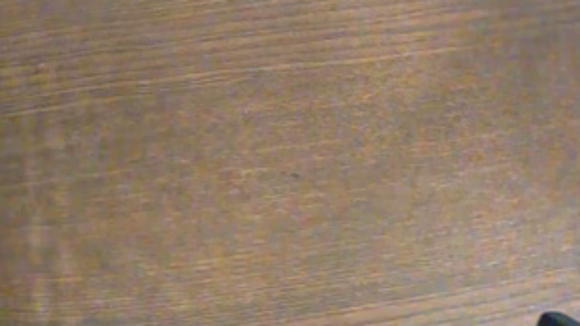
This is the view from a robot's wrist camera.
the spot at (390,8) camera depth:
379 mm
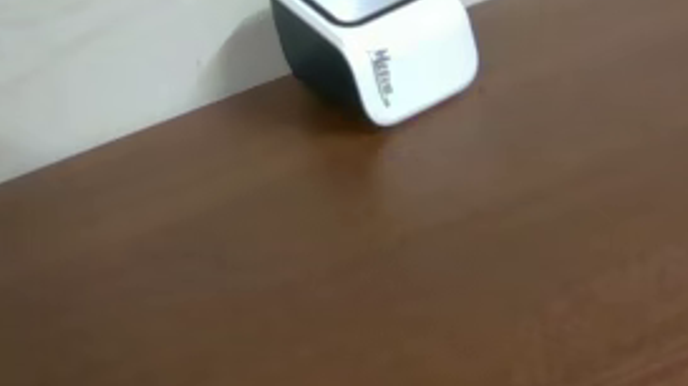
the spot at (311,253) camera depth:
442 mm
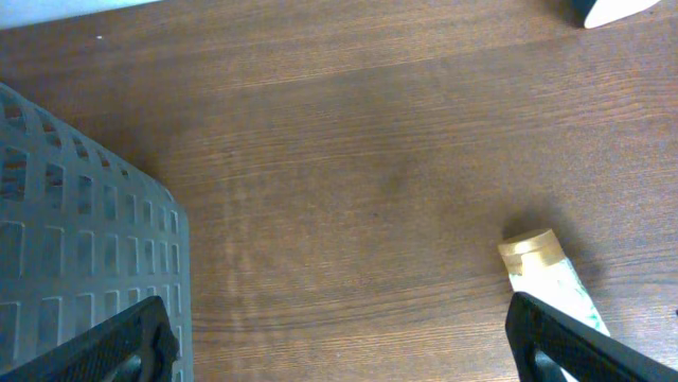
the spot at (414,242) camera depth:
349 mm
